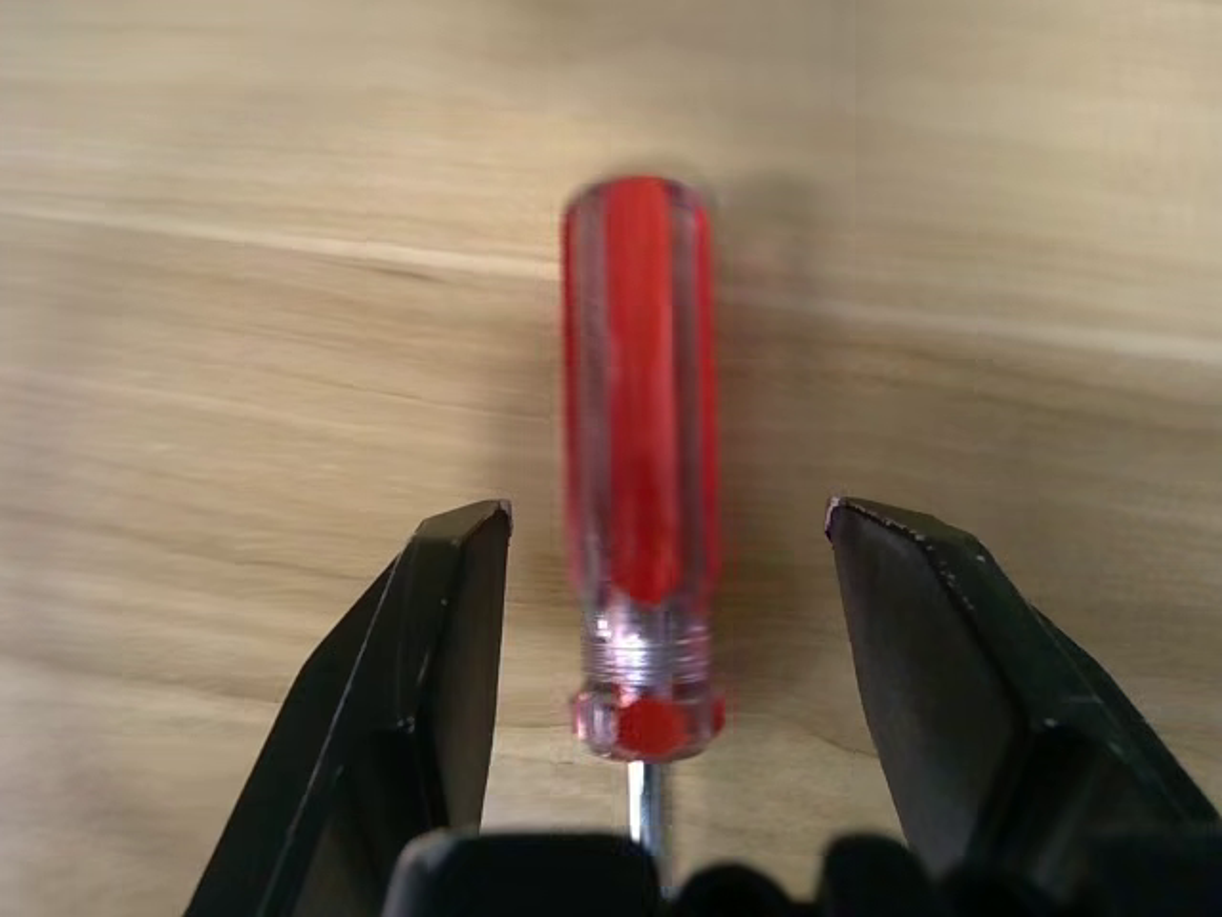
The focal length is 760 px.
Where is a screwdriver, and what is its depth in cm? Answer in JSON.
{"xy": [638, 276], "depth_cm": 11.2}
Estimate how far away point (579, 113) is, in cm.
14.1
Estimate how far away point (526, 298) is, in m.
0.136
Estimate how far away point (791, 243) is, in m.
0.134
